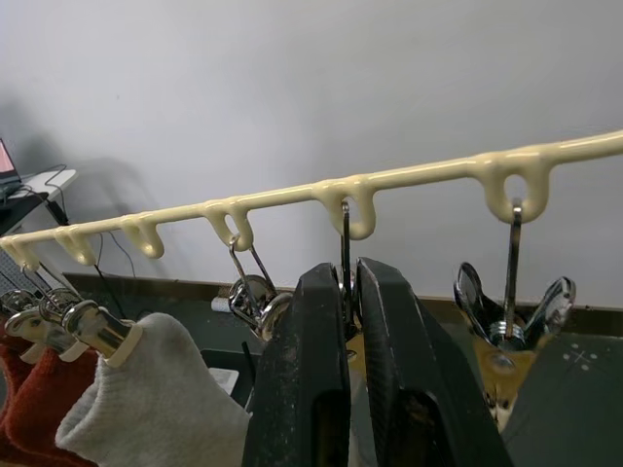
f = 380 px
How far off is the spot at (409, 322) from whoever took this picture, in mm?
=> 72 mm
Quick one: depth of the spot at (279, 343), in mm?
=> 70 mm
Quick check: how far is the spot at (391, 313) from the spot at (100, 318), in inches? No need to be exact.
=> 6 in
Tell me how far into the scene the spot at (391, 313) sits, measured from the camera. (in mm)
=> 74 mm
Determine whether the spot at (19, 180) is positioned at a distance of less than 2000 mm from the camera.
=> yes
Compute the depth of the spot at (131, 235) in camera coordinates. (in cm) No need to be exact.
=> 14 cm
